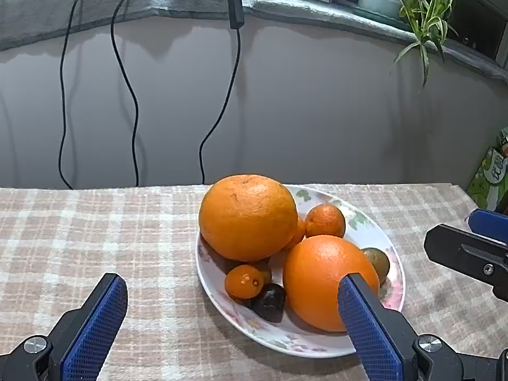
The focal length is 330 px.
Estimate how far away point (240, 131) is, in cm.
53.5
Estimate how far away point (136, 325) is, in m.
0.219
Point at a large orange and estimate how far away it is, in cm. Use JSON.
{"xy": [317, 264], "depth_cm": 21.2}
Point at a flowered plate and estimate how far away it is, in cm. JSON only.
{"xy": [291, 337], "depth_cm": 20.5}
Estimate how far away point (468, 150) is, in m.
0.682
